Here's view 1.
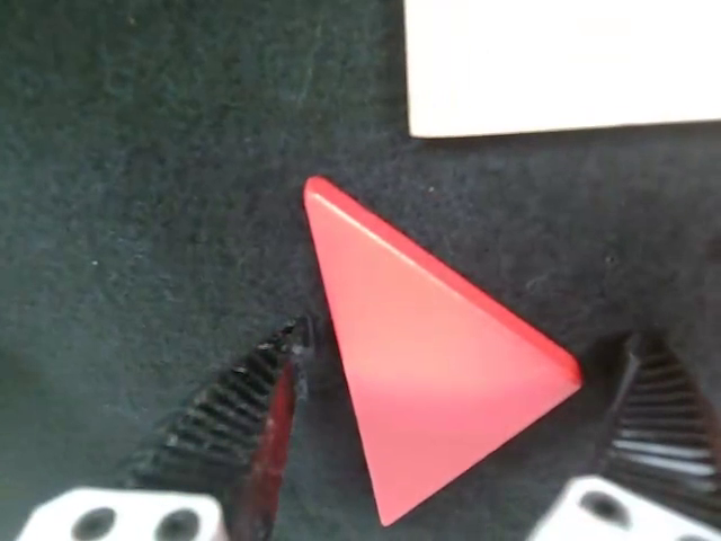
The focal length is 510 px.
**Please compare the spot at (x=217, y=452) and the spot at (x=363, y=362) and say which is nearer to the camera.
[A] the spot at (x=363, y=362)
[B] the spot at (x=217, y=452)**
[B] the spot at (x=217, y=452)

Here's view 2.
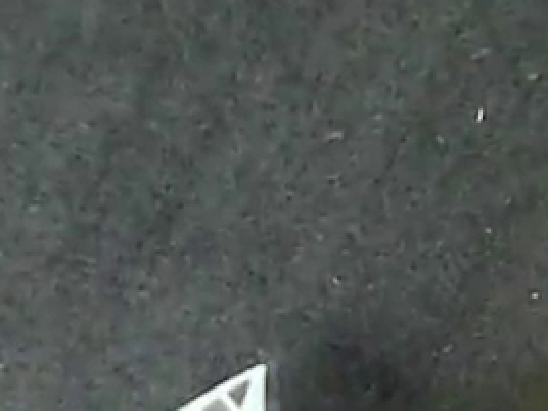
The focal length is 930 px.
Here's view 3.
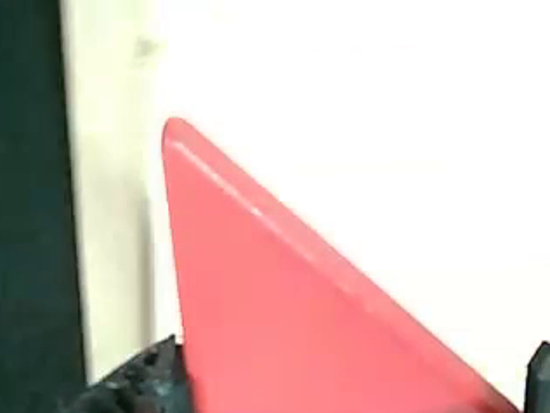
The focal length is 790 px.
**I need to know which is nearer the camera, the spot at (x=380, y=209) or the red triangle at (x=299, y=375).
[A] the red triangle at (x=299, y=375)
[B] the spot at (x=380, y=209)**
[A] the red triangle at (x=299, y=375)

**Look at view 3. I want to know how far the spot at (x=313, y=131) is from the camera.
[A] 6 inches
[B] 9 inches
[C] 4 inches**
[A] 6 inches

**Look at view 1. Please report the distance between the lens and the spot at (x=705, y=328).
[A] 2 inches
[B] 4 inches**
[B] 4 inches

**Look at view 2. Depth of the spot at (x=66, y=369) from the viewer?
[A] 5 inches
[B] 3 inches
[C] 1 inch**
[A] 5 inches

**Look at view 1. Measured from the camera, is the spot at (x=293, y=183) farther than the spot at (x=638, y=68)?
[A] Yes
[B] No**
[A] Yes

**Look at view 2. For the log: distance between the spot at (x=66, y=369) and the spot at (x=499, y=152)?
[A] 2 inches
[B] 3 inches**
[B] 3 inches

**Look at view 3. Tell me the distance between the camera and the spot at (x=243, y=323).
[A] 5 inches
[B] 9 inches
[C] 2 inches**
[A] 5 inches

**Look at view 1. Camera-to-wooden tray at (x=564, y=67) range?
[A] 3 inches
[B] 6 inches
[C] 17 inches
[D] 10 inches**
[A] 3 inches

